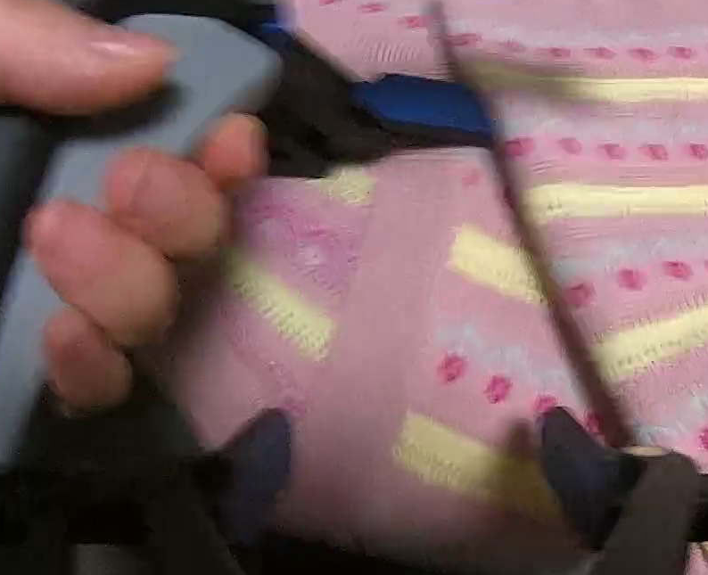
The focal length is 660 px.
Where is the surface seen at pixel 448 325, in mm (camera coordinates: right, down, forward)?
(24, 10, 171)

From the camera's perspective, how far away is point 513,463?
0.514 ft

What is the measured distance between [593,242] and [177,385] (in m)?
0.12

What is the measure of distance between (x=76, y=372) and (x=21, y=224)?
0.03 metres

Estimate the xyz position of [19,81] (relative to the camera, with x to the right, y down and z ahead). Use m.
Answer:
(-0.059, -0.035, 0.101)

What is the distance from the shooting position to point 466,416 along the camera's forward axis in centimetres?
16.2

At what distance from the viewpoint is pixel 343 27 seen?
0.783ft

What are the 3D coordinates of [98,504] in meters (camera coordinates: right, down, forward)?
(-0.035, 0.029, 0.081)

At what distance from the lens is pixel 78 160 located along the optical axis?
0.373 ft

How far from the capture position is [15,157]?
0.348ft

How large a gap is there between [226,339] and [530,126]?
105 mm

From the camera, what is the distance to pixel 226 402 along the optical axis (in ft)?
0.57

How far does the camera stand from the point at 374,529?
15.6cm

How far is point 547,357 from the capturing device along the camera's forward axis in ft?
0.55

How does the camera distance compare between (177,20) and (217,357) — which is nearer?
(177,20)

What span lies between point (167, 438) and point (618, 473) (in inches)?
4.92

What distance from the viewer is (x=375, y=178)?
0.19m

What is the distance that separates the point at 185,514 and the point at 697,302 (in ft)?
0.46

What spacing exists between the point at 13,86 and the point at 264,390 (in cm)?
10.1
